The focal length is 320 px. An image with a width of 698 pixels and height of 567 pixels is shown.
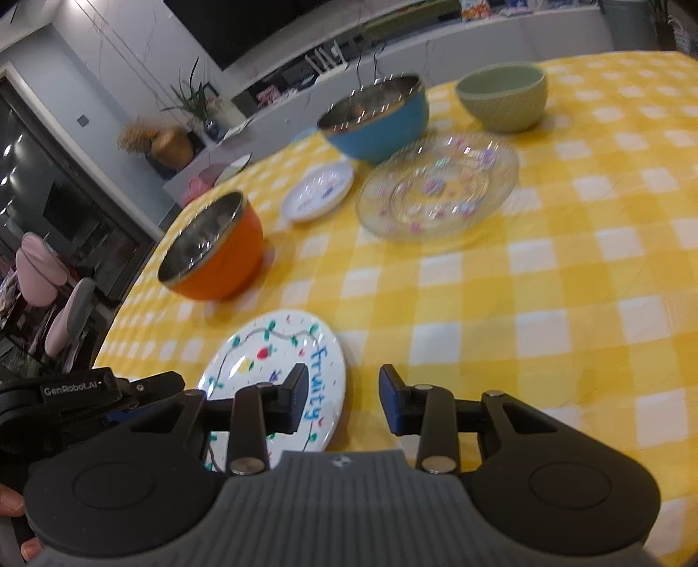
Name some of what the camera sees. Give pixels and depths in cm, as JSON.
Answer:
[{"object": "fruit plate", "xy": [279, 362], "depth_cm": 22.7}]

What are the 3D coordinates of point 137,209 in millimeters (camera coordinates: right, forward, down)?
(-1633, 2174, -653)

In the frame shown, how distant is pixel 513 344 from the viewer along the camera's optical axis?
15.6 centimetres

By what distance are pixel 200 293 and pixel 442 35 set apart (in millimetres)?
1497

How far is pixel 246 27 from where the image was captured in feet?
4.125

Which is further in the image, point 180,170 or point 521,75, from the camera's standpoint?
point 180,170

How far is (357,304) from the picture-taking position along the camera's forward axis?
0.763ft

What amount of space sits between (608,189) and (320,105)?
1.629 m

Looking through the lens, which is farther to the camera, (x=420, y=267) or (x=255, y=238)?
(x=255, y=238)

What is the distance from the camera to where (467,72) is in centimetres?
118.1

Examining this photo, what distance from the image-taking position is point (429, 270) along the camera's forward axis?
0.218 meters

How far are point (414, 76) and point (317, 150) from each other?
8.60 inches

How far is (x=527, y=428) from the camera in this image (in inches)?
2.75

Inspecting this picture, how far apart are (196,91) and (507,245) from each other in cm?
223.3

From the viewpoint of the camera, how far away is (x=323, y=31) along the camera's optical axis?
4.379 ft

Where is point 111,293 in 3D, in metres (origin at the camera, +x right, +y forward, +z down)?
(-1.805, 2.094, 0.015)

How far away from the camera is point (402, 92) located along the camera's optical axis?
31.0cm

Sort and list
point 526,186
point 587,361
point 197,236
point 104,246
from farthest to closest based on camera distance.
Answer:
point 104,246, point 197,236, point 526,186, point 587,361
